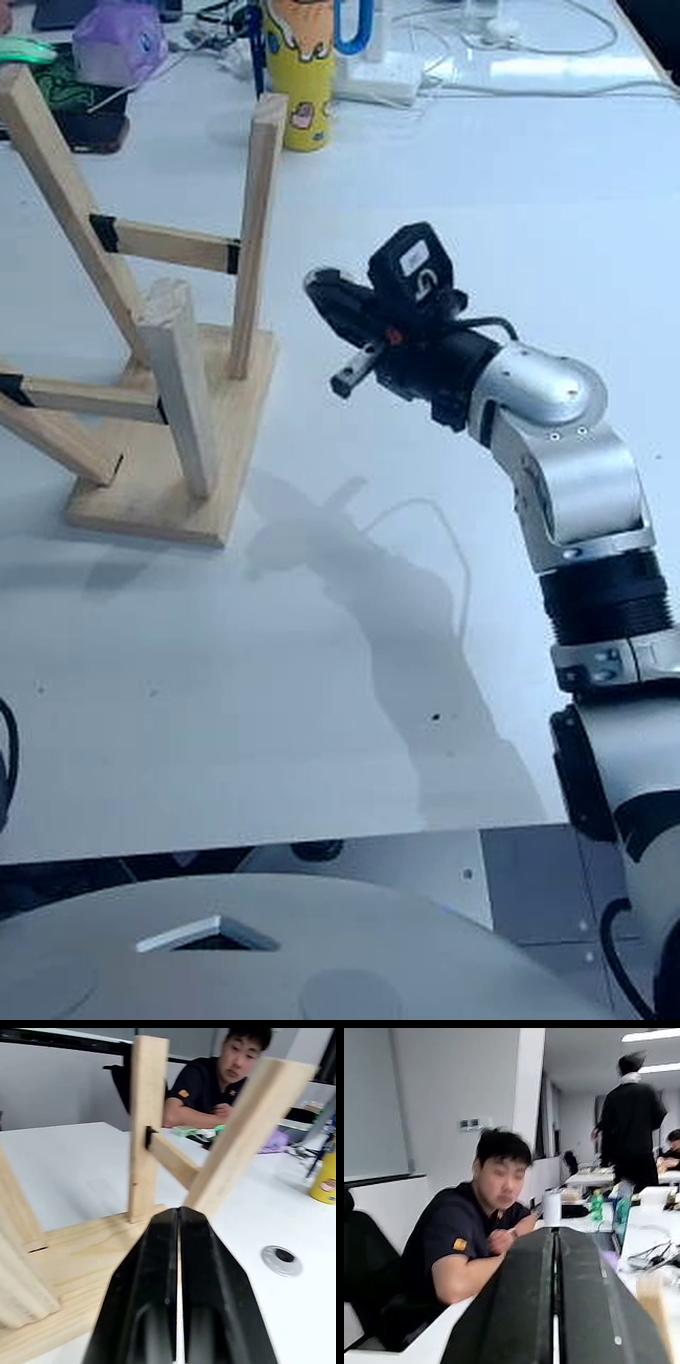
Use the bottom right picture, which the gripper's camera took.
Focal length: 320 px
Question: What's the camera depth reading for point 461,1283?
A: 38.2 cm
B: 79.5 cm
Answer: B: 79.5 cm

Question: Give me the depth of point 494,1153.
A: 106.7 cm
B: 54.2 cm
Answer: A: 106.7 cm

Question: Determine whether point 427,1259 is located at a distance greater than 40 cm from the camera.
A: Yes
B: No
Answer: A: Yes

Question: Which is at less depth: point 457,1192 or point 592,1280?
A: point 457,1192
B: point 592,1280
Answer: B: point 592,1280

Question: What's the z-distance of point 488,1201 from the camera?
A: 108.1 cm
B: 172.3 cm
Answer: A: 108.1 cm

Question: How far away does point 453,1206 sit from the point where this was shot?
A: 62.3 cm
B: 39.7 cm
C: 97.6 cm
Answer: C: 97.6 cm

